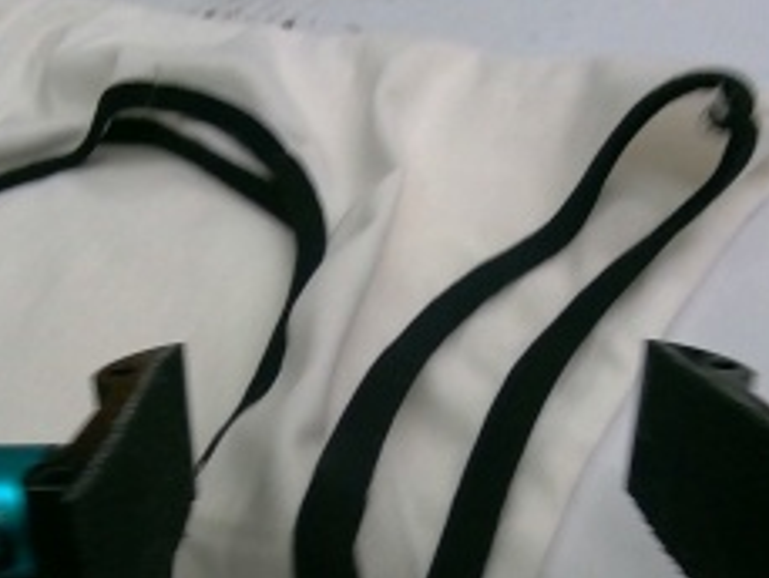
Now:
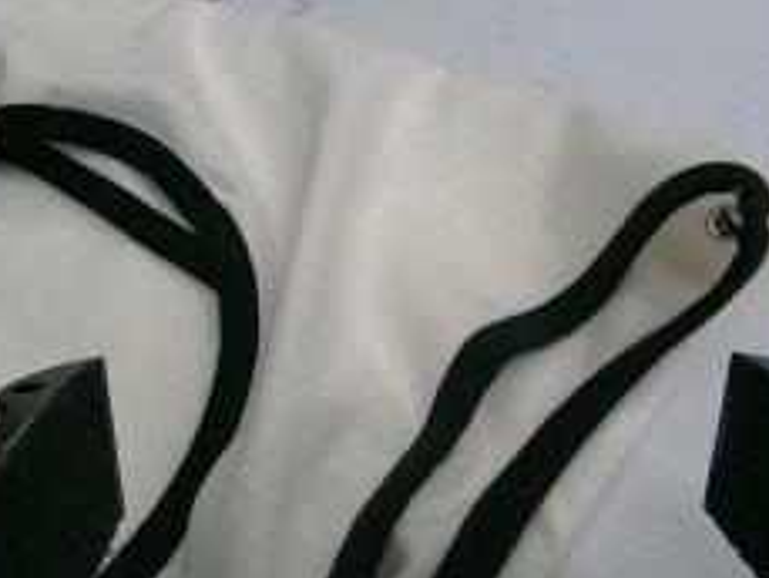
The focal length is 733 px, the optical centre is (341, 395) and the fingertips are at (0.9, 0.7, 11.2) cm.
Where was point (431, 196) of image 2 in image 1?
[468, 148]
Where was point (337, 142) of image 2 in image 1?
[388, 110]
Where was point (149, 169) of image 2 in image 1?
[232, 127]
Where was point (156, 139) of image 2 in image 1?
[238, 108]
